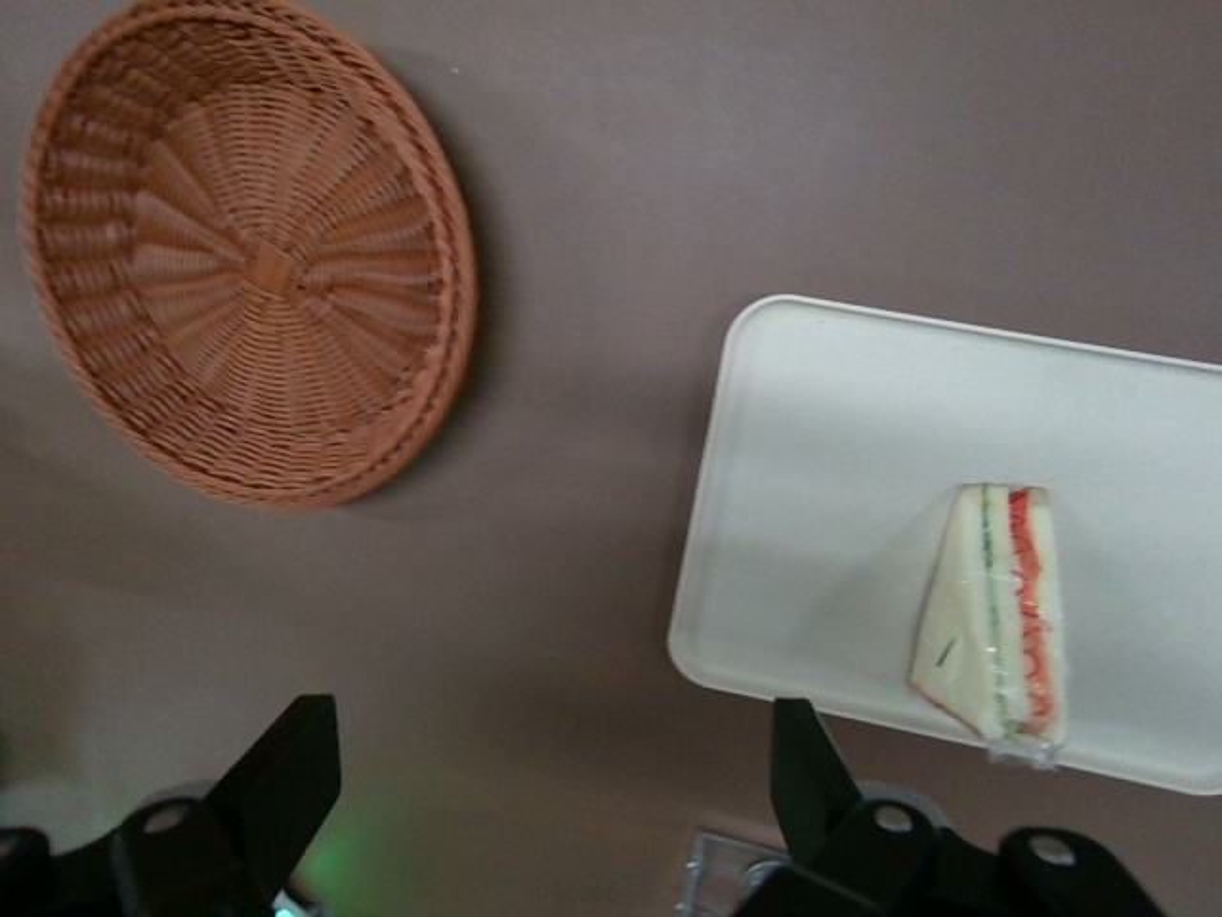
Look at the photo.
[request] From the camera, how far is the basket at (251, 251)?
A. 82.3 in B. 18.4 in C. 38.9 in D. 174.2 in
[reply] B.
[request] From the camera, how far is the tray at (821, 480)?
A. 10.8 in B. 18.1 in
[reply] B.
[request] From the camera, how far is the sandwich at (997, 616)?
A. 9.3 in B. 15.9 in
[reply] B.
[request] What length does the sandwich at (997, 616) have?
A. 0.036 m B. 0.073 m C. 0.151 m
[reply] C.
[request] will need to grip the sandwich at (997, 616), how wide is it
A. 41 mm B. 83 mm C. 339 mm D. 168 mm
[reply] B.
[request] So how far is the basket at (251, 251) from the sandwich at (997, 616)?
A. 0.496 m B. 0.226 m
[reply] A.
